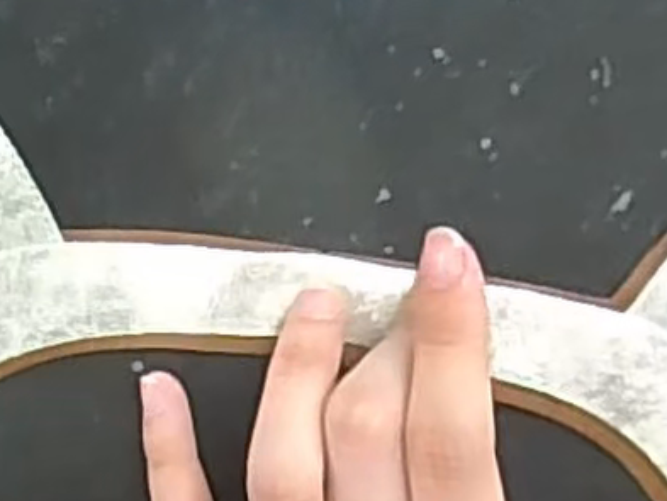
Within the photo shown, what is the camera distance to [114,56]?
24.9 cm

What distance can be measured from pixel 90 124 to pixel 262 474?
0.084 metres

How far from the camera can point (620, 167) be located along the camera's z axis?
10.51 inches

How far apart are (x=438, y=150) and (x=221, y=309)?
60 mm

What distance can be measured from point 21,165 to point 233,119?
49mm

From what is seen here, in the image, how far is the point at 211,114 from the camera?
10.04 inches

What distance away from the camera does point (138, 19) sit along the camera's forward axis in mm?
249

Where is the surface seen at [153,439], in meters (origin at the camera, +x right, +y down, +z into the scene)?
(-0.041, 0.043, 0.259)

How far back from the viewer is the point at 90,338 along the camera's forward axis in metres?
0.257

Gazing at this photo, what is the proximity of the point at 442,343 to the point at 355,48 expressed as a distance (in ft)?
0.227

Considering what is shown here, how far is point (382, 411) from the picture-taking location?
0.775 feet

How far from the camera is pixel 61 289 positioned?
0.831 ft

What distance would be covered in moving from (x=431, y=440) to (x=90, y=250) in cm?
8.5

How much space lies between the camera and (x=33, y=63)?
246 millimetres

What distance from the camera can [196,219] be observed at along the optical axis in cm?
25.8

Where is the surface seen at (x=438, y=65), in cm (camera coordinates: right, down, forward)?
(2.2, -4.1, 25.9)

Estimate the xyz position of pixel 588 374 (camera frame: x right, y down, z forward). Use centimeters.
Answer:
(5.5, 2.7, 27.1)
